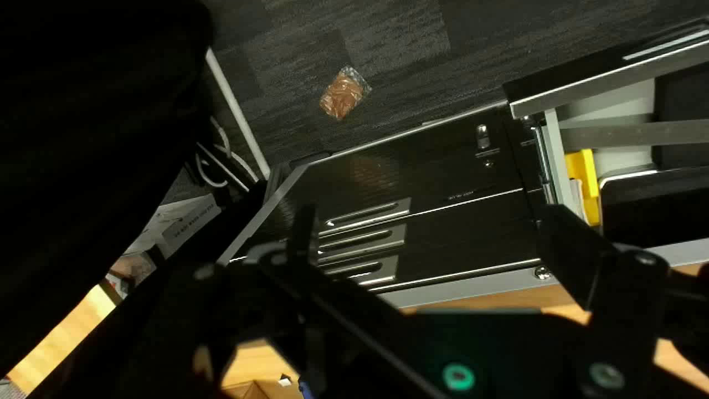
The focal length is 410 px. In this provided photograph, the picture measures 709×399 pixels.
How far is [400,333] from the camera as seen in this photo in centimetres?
7.7

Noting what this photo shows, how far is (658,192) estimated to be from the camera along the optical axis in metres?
0.45

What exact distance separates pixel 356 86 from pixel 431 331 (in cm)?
125.5

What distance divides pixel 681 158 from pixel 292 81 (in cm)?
109.2

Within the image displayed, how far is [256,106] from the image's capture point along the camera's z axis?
1.38m

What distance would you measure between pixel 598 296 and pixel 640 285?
0.01 meters

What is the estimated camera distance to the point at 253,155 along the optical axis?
4.804 feet

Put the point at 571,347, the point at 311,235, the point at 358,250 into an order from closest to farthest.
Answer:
the point at 571,347, the point at 311,235, the point at 358,250

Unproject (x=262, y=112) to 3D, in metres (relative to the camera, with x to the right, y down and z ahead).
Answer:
(-0.317, -0.303, 1.386)

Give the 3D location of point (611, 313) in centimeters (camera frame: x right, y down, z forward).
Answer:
(5.4, 2.4, 8.5)

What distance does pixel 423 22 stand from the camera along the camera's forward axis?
115.7 centimetres

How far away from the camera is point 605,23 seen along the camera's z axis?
42.33 inches

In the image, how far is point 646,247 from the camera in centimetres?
47.5

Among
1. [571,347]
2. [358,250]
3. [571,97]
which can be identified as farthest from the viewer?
[358,250]

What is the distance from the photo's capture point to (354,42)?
121.9 centimetres

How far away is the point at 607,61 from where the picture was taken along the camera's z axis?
15.71 inches

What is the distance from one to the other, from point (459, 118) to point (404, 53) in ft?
0.86

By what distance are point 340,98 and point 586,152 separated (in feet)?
3.12

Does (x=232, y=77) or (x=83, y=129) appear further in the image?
(x=232, y=77)

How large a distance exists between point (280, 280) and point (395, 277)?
0.48m

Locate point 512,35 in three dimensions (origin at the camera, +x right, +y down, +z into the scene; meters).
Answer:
(0.433, -0.460, 1.126)

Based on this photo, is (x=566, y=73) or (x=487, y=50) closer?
(x=566, y=73)

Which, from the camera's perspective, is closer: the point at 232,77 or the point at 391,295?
the point at 391,295
